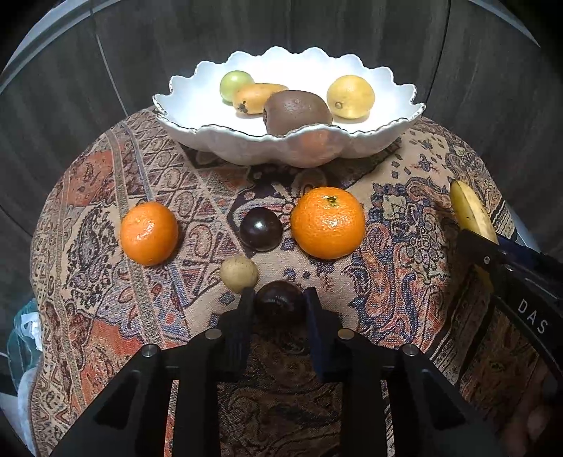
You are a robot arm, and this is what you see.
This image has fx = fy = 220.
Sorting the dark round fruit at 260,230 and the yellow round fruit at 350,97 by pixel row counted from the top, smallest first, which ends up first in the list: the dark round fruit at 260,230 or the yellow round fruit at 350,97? the yellow round fruit
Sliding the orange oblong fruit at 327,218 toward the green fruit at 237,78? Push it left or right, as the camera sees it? left
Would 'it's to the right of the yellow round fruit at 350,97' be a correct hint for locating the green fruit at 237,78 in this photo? no
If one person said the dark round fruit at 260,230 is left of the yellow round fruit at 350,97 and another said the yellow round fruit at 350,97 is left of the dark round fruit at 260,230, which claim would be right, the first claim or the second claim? the first claim
